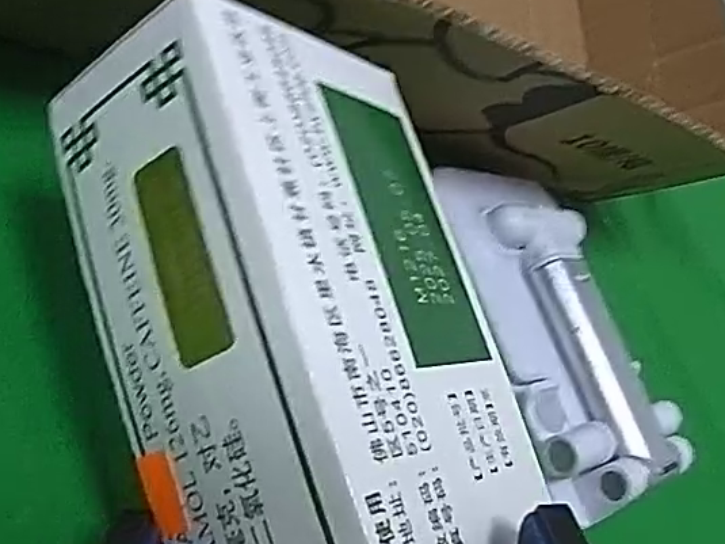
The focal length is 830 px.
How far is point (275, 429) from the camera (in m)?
0.111
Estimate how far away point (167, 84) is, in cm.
12.4
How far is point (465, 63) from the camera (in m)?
0.193
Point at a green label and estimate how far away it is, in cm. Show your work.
Location: (426, 281)
Edges: (361, 99), (455, 364)
Apparent size = √((455 − 361)² + (364 − 99)²) = 281 px
True size ≈ 4.9 cm
Depth = focal length × true size ÷ apparent size = 830 × 4.9 ÷ 281 = 14.5 cm
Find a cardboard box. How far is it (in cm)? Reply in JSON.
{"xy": [282, 300], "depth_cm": 11.1}
